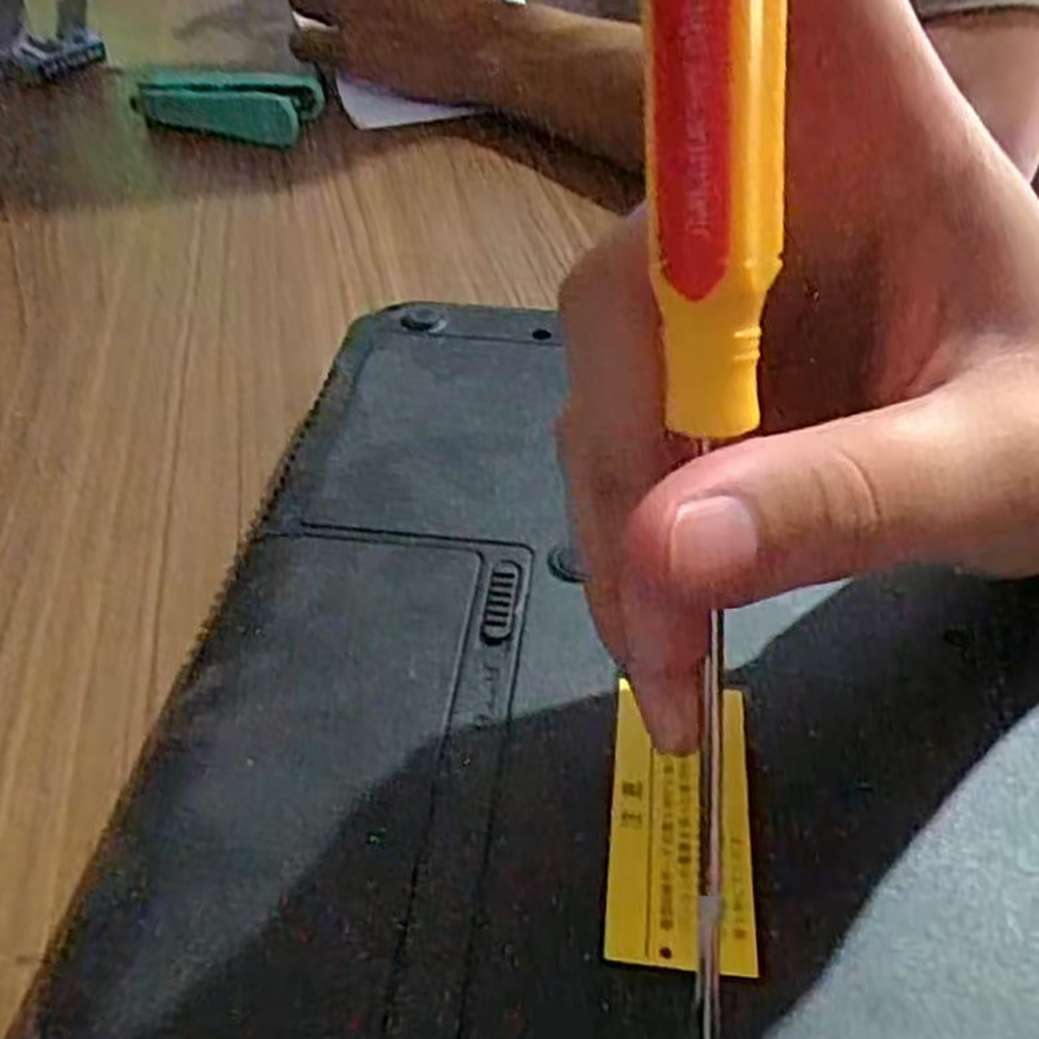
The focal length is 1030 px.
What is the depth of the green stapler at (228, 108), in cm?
52.0
